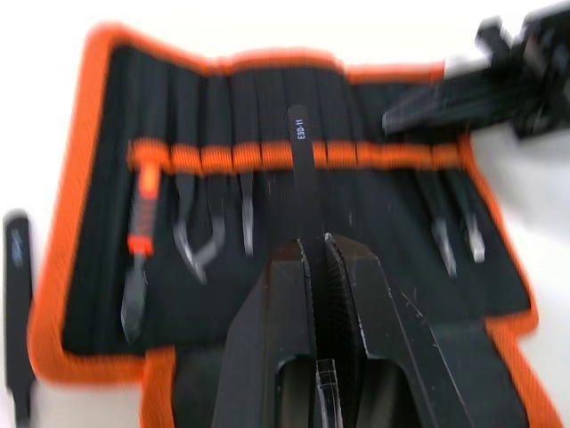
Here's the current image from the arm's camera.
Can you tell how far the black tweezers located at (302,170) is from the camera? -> 0.108 meters
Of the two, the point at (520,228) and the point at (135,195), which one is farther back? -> The point at (520,228)
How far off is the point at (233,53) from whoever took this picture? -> 0.195 meters
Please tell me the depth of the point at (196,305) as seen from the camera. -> 0.134 meters
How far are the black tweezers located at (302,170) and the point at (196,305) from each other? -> 0.067 meters
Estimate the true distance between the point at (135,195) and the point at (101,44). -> 0.095 meters
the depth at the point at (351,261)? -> 0.074 meters
